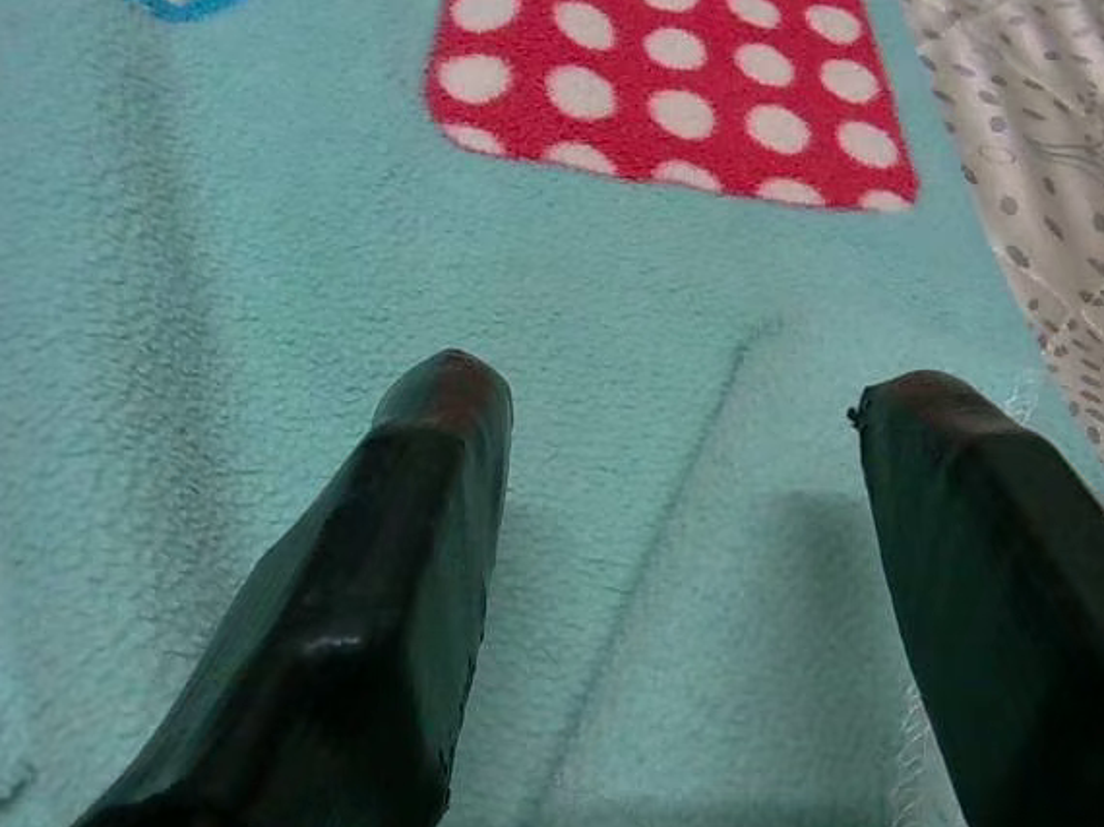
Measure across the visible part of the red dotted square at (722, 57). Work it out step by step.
Real span ≈ 13.8 cm
Edge pixels: (443, 9), (888, 86)
Span in pixels = √((888 − 443)² + (86 − 9)²) = 452 px
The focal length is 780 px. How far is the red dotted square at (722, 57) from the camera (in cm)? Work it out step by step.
Depth = focal length × real span / span in pixels = 780 × 13.8 / 452 = 23.8 cm
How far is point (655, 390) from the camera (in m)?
0.150
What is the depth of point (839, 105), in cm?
23.5
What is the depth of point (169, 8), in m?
0.184
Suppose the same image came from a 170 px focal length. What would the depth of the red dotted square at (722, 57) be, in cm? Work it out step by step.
Depth = focal length × real span / span in pixels = 170 × 13.8 / 452 = 5.2 cm
